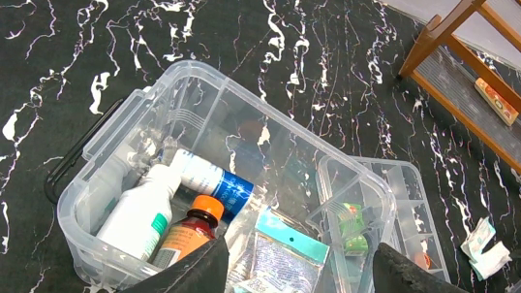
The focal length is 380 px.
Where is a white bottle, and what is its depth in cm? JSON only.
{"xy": [134, 227], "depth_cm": 29.7}
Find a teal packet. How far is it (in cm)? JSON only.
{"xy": [289, 258], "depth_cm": 34.8}
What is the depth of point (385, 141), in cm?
54.2
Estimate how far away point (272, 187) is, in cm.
41.3
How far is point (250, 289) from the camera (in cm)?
31.5
